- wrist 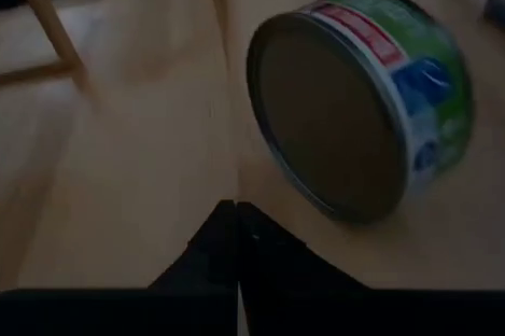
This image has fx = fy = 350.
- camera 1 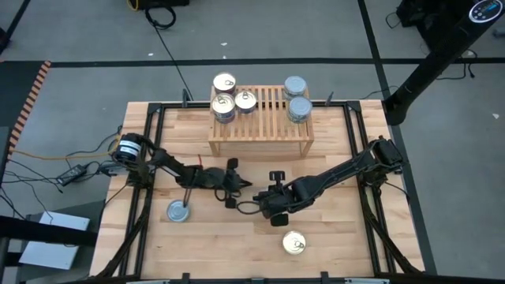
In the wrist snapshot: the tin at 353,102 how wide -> Around 76 mm
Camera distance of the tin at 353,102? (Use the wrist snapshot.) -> Around 107 mm
